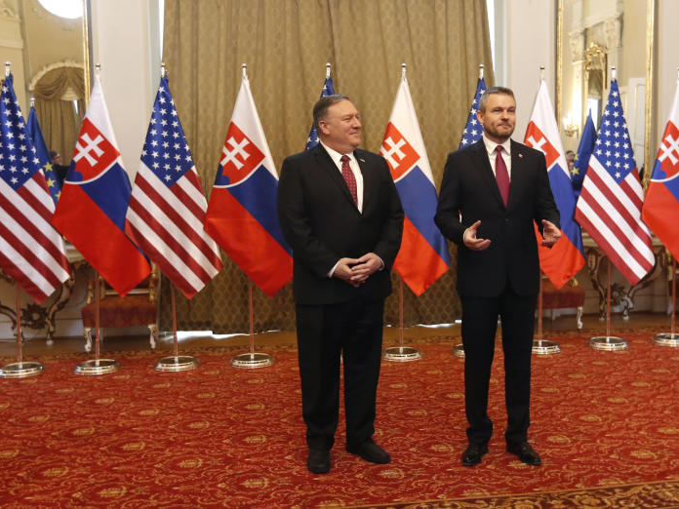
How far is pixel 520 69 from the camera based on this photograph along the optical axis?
760 centimetres

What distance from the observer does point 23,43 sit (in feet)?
22.6

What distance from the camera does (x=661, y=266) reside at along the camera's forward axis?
312 inches

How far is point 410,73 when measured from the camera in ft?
24.3

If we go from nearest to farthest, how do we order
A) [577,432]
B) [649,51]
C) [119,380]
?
[577,432], [119,380], [649,51]

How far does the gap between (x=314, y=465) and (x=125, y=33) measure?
507cm

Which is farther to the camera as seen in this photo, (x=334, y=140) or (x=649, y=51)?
(x=649, y=51)

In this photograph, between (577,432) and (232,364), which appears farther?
(232,364)

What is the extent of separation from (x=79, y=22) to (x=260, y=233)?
9.86ft

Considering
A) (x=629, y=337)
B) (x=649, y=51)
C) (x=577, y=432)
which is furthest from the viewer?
(x=649, y=51)

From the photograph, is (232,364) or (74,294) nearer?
(232,364)

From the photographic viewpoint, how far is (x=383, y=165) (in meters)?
3.52

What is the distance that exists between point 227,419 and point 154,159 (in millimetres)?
2264

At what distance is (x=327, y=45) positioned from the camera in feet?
23.9

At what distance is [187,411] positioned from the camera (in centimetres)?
451

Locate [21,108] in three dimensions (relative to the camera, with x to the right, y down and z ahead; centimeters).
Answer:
(-296, -136, 690)

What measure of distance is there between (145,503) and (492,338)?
1.71 m

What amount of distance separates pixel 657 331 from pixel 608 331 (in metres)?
0.93

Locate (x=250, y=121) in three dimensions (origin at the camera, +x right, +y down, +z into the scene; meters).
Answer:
(-0.69, -1.02, 5.68)

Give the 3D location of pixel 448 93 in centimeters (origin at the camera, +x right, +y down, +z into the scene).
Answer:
(111, -165, 752)

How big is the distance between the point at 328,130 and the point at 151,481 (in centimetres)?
178

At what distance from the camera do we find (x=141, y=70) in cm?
699

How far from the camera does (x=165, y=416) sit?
173 inches
